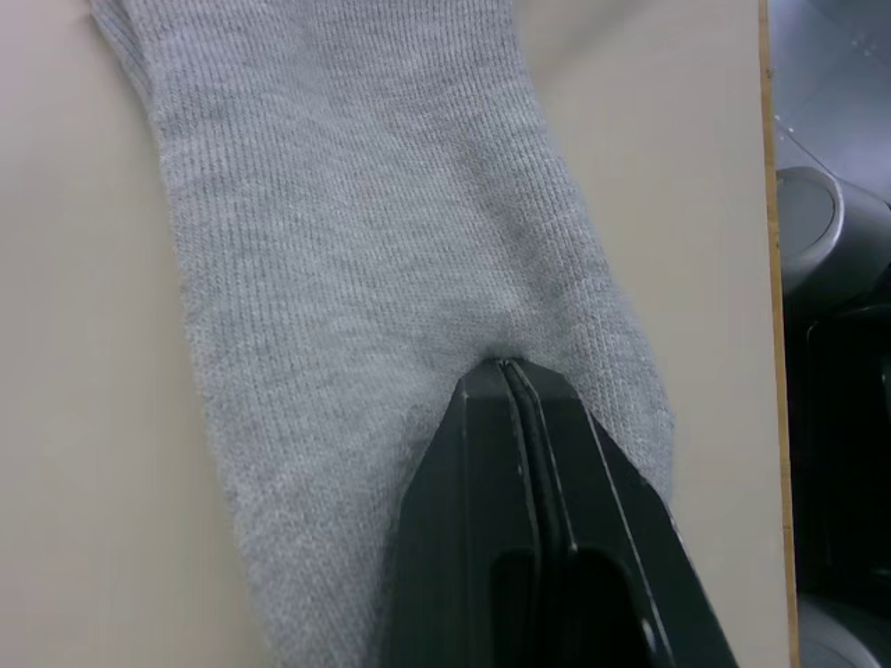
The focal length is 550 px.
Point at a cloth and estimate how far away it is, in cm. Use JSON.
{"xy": [384, 233], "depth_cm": 9.9}
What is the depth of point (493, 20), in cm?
11.2
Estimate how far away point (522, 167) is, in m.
0.100
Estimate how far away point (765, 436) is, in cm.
10.8
